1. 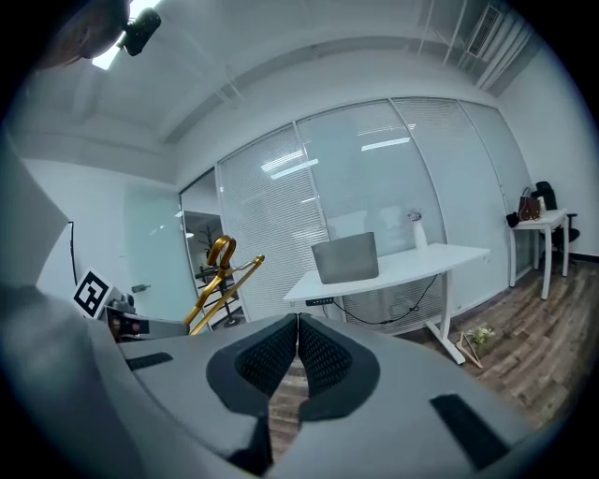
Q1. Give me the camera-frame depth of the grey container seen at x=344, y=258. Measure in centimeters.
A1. 71 centimetres.

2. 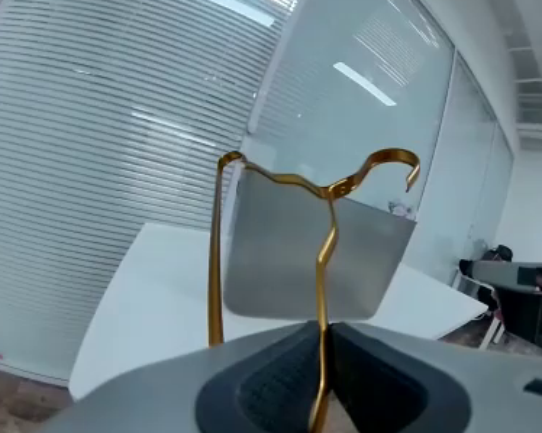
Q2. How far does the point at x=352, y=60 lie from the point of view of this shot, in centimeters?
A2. 78 centimetres.

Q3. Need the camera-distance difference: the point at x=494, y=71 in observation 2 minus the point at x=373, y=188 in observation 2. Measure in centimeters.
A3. 20 centimetres.

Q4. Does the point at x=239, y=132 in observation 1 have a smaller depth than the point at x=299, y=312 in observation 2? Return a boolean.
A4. False

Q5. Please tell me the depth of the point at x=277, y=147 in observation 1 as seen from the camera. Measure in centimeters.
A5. 134 centimetres.

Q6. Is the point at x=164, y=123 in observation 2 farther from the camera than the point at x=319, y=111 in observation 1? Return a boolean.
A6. False

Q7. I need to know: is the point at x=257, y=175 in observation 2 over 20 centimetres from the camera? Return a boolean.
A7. True

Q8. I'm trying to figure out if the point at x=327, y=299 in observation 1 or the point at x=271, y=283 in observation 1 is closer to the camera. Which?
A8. The point at x=327, y=299 in observation 1.

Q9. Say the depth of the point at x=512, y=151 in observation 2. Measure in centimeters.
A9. 166 centimetres.

